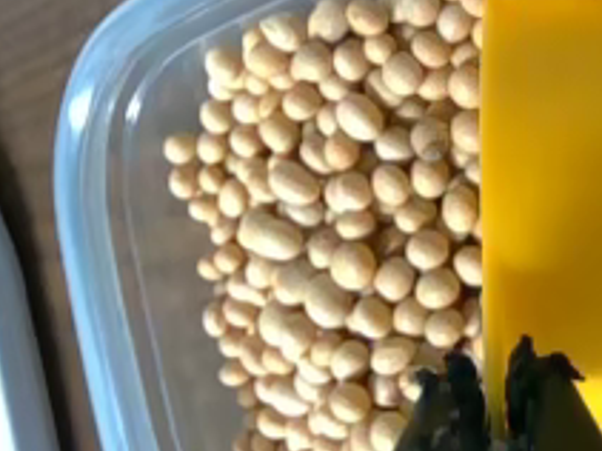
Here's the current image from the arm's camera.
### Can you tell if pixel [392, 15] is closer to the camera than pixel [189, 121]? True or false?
True

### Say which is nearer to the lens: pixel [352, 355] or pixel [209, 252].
Pixel [352, 355]

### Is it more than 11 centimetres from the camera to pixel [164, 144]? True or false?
True

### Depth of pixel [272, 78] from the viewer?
About 16.4 centimetres

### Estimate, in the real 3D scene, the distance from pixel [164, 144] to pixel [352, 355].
About 5.5 centimetres

